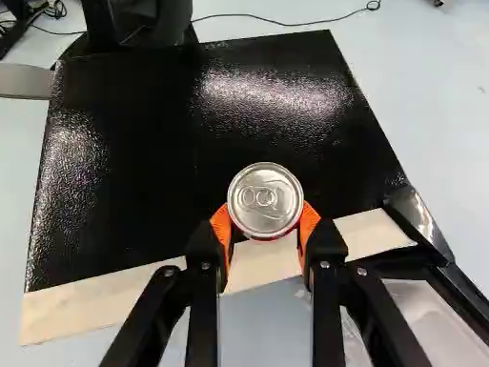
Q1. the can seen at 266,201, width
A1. Just about 5.8 centimetres.

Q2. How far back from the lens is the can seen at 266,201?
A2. Close to 17.1 centimetres.

